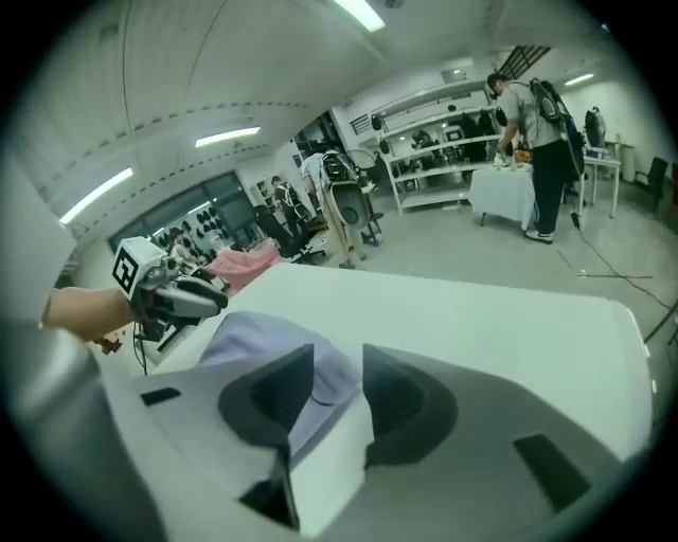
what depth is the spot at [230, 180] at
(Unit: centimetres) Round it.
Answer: About 353 cm
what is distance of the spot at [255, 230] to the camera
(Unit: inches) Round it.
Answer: About 164 in
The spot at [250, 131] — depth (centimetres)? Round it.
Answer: About 207 cm
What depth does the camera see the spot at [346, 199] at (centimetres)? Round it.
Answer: About 139 cm
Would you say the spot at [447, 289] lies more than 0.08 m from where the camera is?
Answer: Yes
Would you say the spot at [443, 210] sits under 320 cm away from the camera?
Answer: Yes
